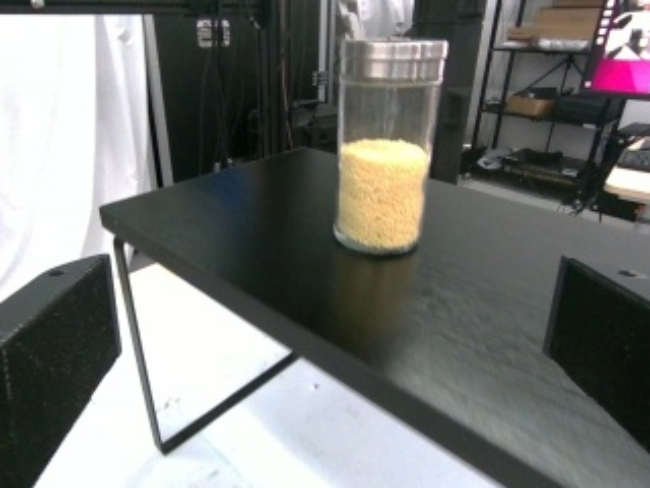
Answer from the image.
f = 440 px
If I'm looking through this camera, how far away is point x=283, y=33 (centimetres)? About 122.8 centimetres from the camera.
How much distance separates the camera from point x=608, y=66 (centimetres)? It's roughly 129.8 centimetres from the lens.
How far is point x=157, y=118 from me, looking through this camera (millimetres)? Around 1793 millimetres.
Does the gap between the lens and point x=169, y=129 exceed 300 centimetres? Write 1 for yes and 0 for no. 0
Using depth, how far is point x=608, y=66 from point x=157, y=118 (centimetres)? 157.6 centimetres
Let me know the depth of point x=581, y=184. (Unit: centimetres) Looks like 259.2 centimetres.
